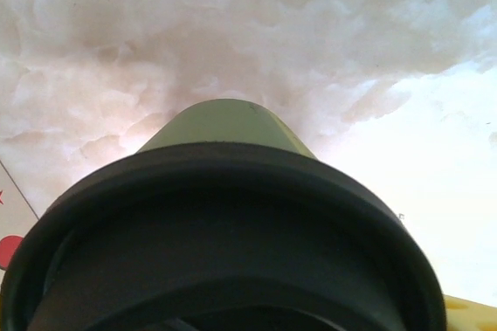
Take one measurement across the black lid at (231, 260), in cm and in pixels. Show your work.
True span ~ 8.0 cm
Edge pixels: (11, 261), (426, 260)
Span in the image = sqrt((426 - 11)**2 + (261 - 260)**2) = 415 px
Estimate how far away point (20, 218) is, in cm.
17.6
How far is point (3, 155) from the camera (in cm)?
17.2
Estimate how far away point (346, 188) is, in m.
0.061
